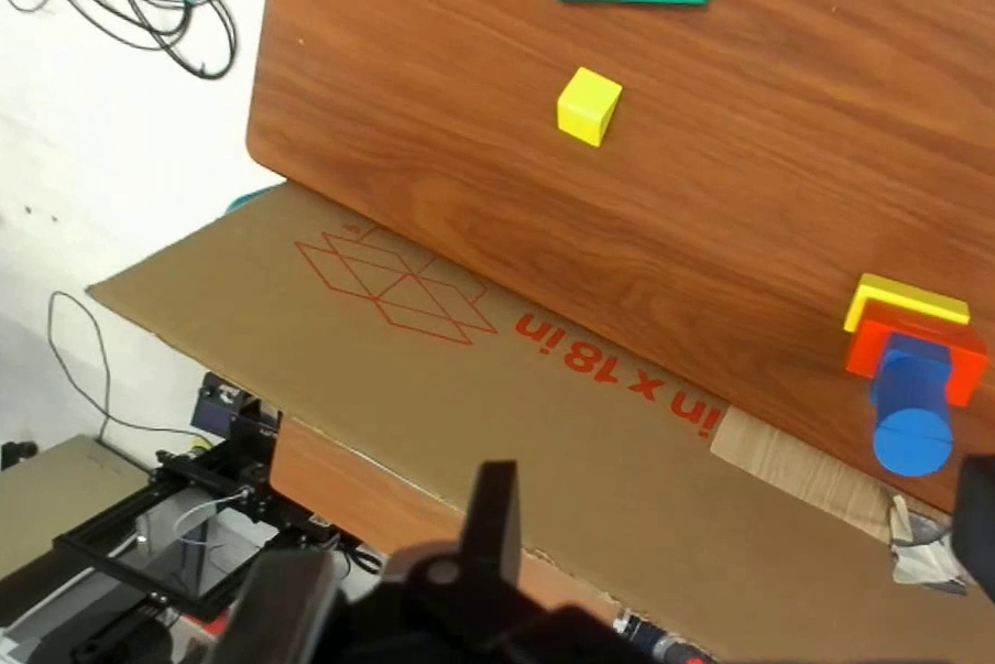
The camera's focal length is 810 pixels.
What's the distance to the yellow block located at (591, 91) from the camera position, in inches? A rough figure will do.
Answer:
roughly 19 in
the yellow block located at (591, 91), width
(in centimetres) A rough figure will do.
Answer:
roughly 3 cm
